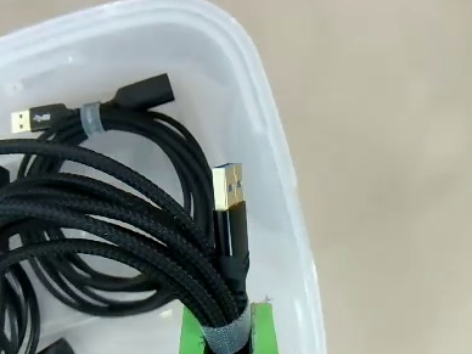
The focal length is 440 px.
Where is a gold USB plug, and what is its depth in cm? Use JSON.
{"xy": [228, 189], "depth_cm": 12.1}
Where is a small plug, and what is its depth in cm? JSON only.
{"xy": [31, 118], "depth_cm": 23.5}
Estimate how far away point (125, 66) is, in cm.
25.5
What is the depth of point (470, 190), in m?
0.333
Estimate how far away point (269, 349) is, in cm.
12.2
